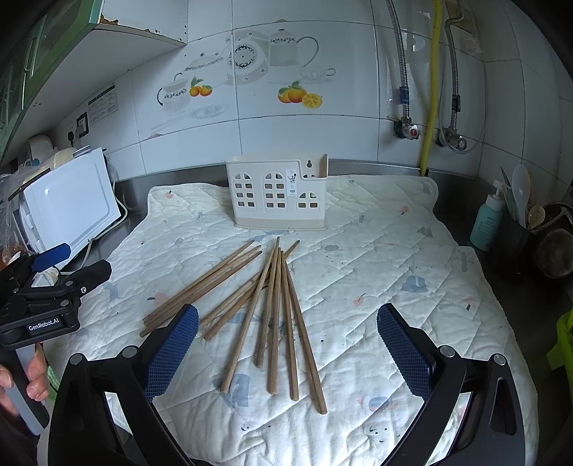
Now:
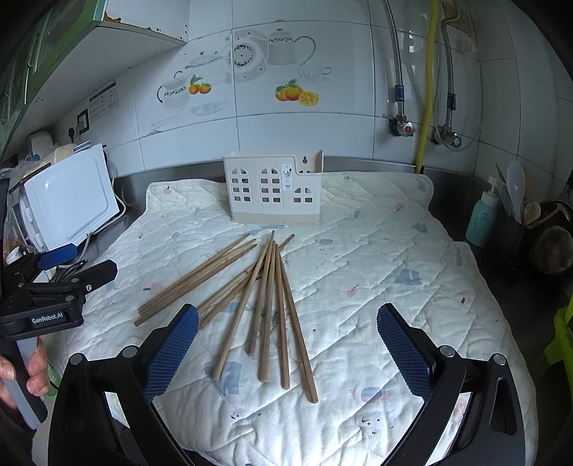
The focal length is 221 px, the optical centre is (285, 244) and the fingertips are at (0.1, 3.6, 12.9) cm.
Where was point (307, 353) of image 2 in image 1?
[315, 364]
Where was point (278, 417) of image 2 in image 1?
[287, 428]
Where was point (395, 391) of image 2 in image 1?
[402, 400]
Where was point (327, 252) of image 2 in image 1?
[333, 259]
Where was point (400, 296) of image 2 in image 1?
[406, 305]
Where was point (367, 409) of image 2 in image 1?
[375, 419]
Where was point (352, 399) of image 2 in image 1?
[360, 409]
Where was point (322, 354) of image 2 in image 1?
[330, 365]
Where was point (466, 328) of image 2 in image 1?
[471, 335]
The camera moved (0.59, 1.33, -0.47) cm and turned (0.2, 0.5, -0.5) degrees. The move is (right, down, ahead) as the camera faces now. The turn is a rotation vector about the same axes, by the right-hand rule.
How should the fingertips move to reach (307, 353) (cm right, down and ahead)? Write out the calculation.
Match in image 1: (315, 364)
Lens distortion: too large to triangulate
Estimated depth ≈ 21.1 cm
Right of the camera ≈ 2.2 cm
Down from the camera ≈ 11.5 cm
Offset = (right, down, depth) - fingertips = (2.2, 11.5, 21.1) - (0.1, 3.6, 12.9) = (2.1, 7.9, 8.2) cm
Would the fingertips close on that exact spot? no
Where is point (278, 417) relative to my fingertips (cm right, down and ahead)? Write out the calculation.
Match in image 1: (287, 428)
Lens distortion: too large to triangulate
Estimated depth ≈ 15.2 cm
Right of the camera ≈ -0.7 cm
Down from the camera ≈ 15.4 cm
Offset = (right, down, depth) - fingertips = (-0.7, 15.4, 15.2) - (0.1, 3.6, 12.9) = (-0.8, 11.8, 2.3) cm
Would the fingertips close on that exact spot? no
